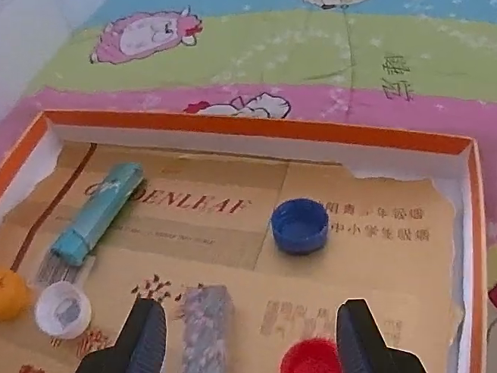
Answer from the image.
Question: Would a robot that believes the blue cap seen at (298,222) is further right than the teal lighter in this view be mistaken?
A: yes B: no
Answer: B: no

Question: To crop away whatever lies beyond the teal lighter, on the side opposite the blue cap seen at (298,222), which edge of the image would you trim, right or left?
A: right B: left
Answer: B: left

